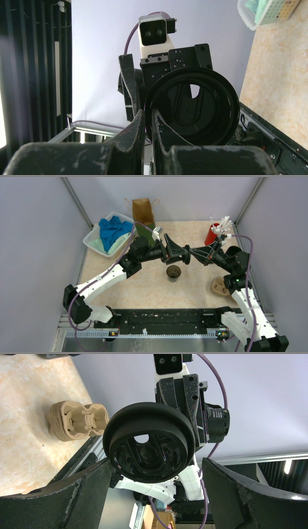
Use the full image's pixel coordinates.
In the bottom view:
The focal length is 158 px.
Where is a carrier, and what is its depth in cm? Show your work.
Location: (76, 421)
Opposite edges: (74, 401), (80, 439)
Apparent size = √((80 - 74)² + (439 - 401)²) = 38 px
Real size ≈ 10.6 cm
Depth = focal length · real size / apparent size = 158 · 10.6 / 38 = 44.1 cm
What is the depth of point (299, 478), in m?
2.792
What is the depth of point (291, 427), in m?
0.639
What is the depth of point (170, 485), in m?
0.527
